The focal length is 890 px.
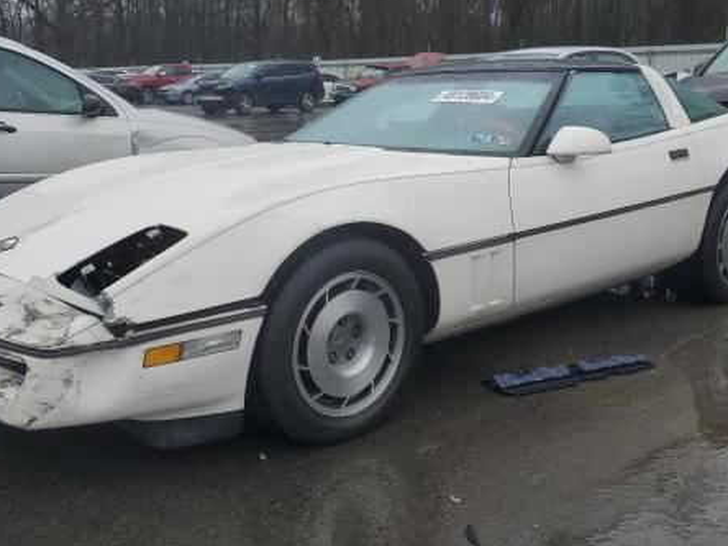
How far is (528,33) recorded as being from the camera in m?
42.5

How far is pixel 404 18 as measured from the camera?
4759 cm

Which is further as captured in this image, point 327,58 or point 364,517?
point 327,58

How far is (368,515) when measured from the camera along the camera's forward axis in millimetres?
2670

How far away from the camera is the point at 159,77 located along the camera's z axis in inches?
1547

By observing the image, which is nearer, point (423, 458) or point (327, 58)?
point (423, 458)

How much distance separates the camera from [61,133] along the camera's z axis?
552 centimetres

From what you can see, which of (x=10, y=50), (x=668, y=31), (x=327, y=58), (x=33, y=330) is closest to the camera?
(x=33, y=330)

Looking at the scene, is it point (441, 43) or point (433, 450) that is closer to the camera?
point (433, 450)

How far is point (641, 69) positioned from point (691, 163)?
56 centimetres

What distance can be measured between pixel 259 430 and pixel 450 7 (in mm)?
45600

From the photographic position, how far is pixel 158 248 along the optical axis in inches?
109

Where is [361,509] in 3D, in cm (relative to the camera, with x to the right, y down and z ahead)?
(-1, 71, 270)

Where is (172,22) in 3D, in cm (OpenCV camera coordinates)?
(-1305, -1714, 5971)

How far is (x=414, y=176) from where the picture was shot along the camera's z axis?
330 centimetres

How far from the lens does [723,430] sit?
331 cm

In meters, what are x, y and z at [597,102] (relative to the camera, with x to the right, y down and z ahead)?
(1.08, -0.79, 4.16)

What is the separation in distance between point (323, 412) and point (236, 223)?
2.41 feet

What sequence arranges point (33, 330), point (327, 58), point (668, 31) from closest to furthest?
1. point (33, 330)
2. point (668, 31)
3. point (327, 58)

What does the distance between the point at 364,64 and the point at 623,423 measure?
110ft

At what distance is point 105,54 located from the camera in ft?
201

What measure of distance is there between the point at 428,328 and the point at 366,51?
47.1m

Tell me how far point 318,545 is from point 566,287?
177 cm
